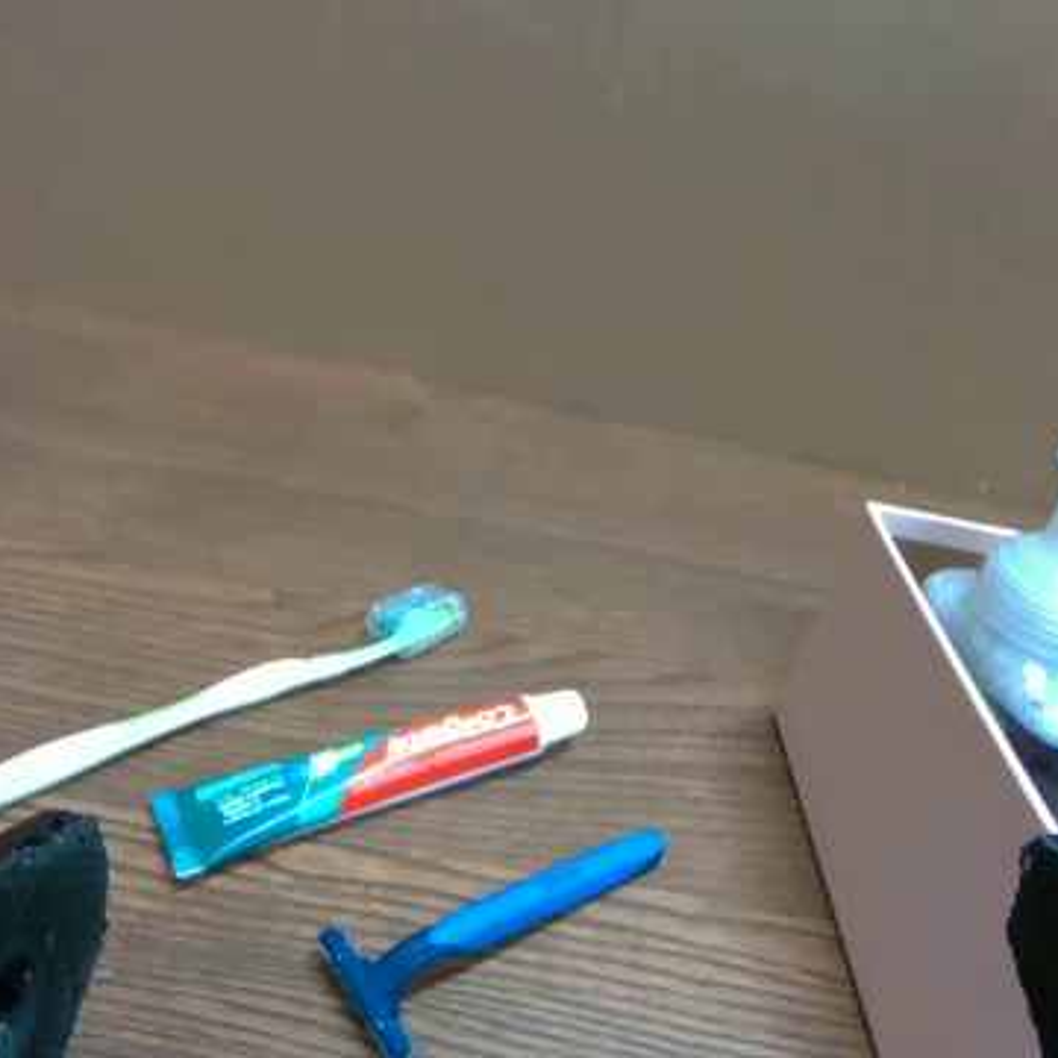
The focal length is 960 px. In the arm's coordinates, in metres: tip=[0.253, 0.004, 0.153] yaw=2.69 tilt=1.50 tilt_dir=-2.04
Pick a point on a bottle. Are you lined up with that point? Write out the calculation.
Bottle: pixel (1038, 615)
Spot straight below the gripper: below the picture
Error right in the picture ≈ 0.149 m
Error up in the picture ≈ 0.153 m
Picture right, in the arm's axes = (cos(yaw), sin(yaw)) = (cos(2.69), sin(2.69)) = (-0.900, 0.436)
Picture up, in the arm's axes = (-sin(yaw), cos(yaw)) = (-0.436, -0.900)
Move = error right × picture right + error up × picture up = 0.149 × (-0.900, 0.436) + 0.153 × (-0.436, -0.900) = (-0.201, -0.073) m
New position = tip + move = (0.253, 0.004) + (-0.201, -0.073) = (0.052, -0.069) m
Length of the move = √((-0.201)² + (-0.073)²) = 0.214 m
Lined up (within 0.02 m)? 0.214 ≥ 0.02, so no
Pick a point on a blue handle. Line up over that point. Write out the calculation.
Blue handle: pixel (595, 871)
Spot straight below the gripper: below the picture
Error right in the picture ≈ 0.048 m
Error up in the picture ≈ 0.134 m
Picture right, in the arm's axes = (cos(yaw), sin(yaw)) = (cos(2.69), sin(2.69)) = (-0.900, 0.436)
Picture up, in the arm's axes = (-sin(yaw), cos(yaw)) = (-0.436, -0.900)
Move = error right × picture right + error up × picture up = 0.048 × (-0.900, 0.436) + 0.134 × (-0.436, -0.900) = (-0.102, -0.100) m
New position = tip + move = (0.253, 0.004) + (-0.102, -0.100) = (0.151, -0.096) m
Length of the move = √((-0.102)² + (-0.100)²) = 0.143 m
Lined up before moving (within 0.02 m)? 0.143 ≥ 0.02, so no
